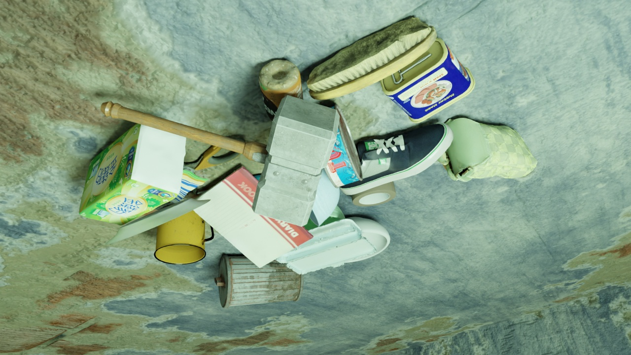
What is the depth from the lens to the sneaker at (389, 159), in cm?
82.3
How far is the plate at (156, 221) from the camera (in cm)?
79.6
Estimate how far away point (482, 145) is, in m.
0.797
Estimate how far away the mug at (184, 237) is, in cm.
93.3
